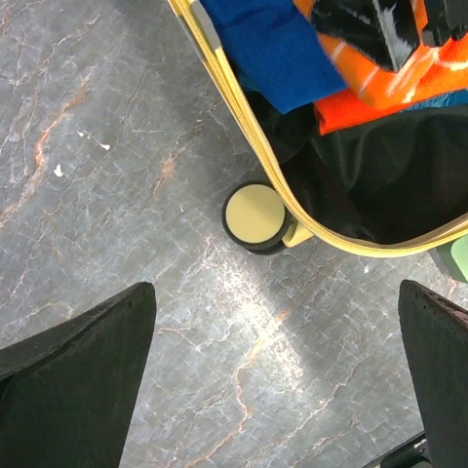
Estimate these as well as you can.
Vertical direction in the photo, the caster wheel @ 254,214 to the blue garment @ 275,53: up.
As seen in the photo, from the caster wheel @ 254,214 the gripper is off to the right.
